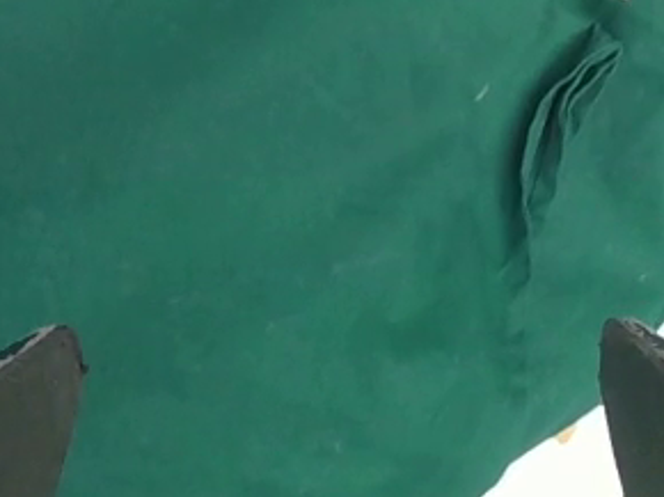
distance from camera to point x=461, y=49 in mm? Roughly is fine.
286 mm
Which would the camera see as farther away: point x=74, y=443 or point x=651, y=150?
point x=651, y=150
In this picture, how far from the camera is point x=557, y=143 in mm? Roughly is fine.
318 mm
